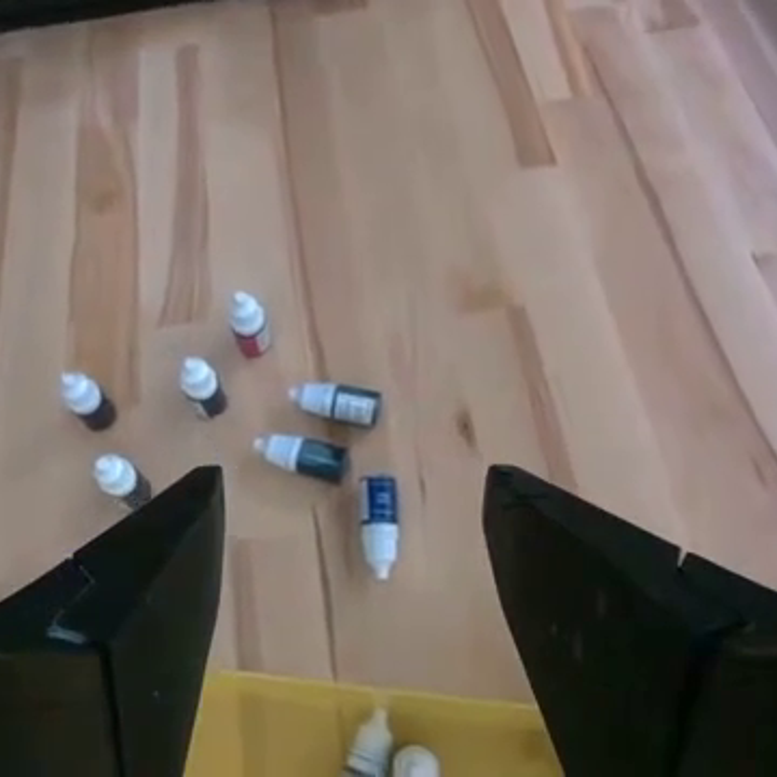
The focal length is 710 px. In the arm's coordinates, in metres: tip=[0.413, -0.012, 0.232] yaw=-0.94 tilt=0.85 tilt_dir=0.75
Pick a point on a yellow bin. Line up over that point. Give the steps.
Yellow bin: at (275, 721)
Where the gripper would land: (398, 667)
Error right in the image ≈ -0.056 m
Error up in the image ≈ -0.022 m
Image right, in the arm's axes = (cos(yaw), sin(yaw)) = (cos(-0.94), sin(-0.94)) = (0.590, -0.808)
Image up, in the arm's axes = (-sin(yaw), cos(yaw)) = (0.808, 0.590)
Move = error right × image right + error up × image up = -0.056 × (0.590, -0.808) + (-0.022) × (0.808, 0.590) = (-0.051, 0.032) m
Goal = tip + move = (0.413, -0.012) + (-0.051, 0.032) = (0.362, 0.020) m
Distance to move = √((-0.051)² + 0.032²) = 0.060 m
Lined up before moving (within 0.02 m)? 0.060 ≥ 0.02, so no
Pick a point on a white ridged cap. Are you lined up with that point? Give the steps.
White ridged cap: at (199, 374)
Where the gripper would land: (398, 667)
Error right in the image ≈ -0.089 m
Error up in the image ≈ 0.133 m
Image right, in the arm's axes = (cos(yaw), sin(yaw)) = (cos(-0.94), sin(-0.94)) = (0.590, -0.808)
Image up, in the arm's axes = (-sin(yaw), cos(yaw)) = (0.808, 0.590)
Move = error right × image right + error up × image up = -0.089 × (0.590, -0.808) + 0.133 × (0.808, 0.590) = (0.055, 0.150) m
Goal = tip + move = (0.413, -0.012) + (0.055, 0.150) = (0.468, 0.138) m
Distance to move = √(0.055² + 0.150²) = 0.160 m
Lined up (within 0.02 m)? 0.160 ≥ 0.02, so no
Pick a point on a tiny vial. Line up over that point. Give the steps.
Tiny vial: at (342, 402)
Where the gripper would land: (398, 667)
Error right in the image ≈ -0.020 m
Error up in the image ≈ 0.125 m
Image right, in the arm's axes = (cos(yaw), sin(yaw)) = (cos(-0.94), sin(-0.94)) = (0.590, -0.808)
Image up, in the arm's axes = (-sin(yaw), cos(yaw)) = (0.808, 0.590)
Move = error right × image right + error up × image up = -0.020 × (0.590, -0.808) + 0.125 × (0.808, 0.590) = (0.089, 0.090) m
Goal = tip + move = (0.413, -0.012) + (0.089, 0.090) = (0.502, 0.078) m
Distance to move = √(0.089² + 0.090²) = 0.127 m
Lined up before moving (within 0.02 m)? 0.127 ≥ 0.02, so no
